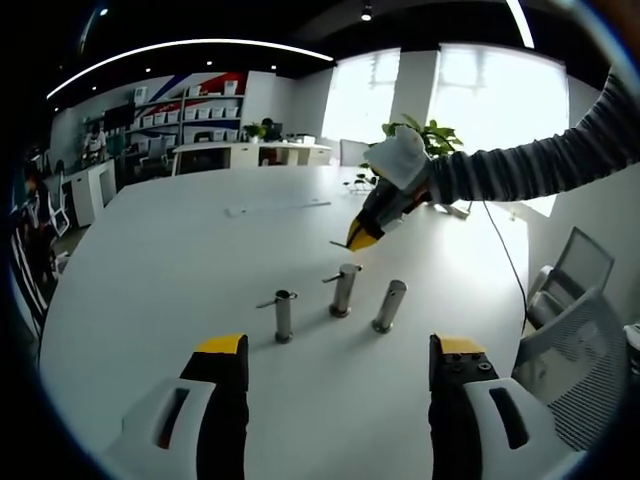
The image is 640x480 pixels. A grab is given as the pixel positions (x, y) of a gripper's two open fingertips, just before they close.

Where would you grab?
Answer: [[320, 279], [366, 302]]

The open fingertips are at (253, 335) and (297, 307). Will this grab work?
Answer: Yes

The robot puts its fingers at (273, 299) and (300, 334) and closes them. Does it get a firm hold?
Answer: Yes

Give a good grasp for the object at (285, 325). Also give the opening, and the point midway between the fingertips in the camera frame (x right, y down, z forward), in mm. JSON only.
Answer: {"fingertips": [[264, 301], [299, 336]], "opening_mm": 56, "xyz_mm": [-51, 71, 192]}

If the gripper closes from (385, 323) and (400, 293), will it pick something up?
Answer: Yes

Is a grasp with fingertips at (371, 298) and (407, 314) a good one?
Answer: Yes

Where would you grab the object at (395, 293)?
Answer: [[377, 299], [403, 310]]

